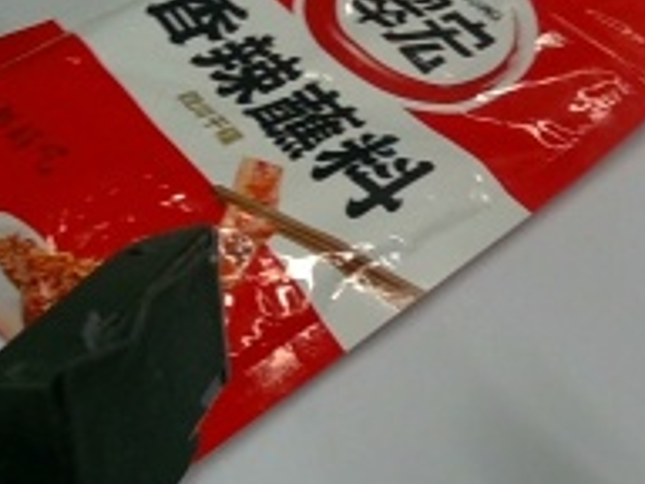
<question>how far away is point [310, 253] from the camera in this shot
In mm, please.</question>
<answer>177 millimeters</answer>
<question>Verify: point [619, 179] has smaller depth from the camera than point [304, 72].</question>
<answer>yep</answer>
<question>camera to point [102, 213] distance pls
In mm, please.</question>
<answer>185 millimeters</answer>
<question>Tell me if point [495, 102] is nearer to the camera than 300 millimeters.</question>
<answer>yep</answer>
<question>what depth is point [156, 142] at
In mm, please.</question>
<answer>200 millimeters</answer>
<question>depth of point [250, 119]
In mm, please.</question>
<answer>205 millimeters</answer>
